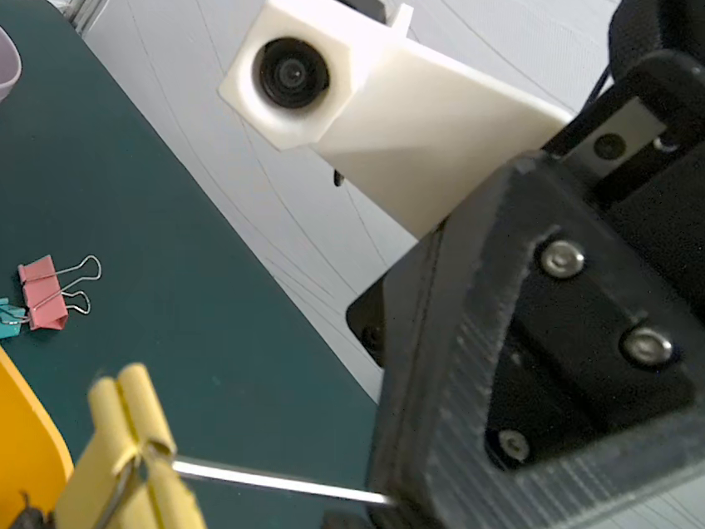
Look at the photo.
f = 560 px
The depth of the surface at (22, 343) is three hundred forty-one millimetres.
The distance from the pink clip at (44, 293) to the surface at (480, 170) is three hundred thirty-eight millimetres.
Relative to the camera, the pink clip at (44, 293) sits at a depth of three hundred sixty-eight millimetres.
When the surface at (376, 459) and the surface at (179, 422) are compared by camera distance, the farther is the surface at (179, 422).
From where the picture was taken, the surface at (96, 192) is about four hundred ninety-six millimetres away.
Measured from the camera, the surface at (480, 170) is one hundred forty-six millimetres away.
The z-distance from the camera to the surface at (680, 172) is one hundred twenty-three millimetres.
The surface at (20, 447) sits two hundred fifty-seven millimetres from the camera.
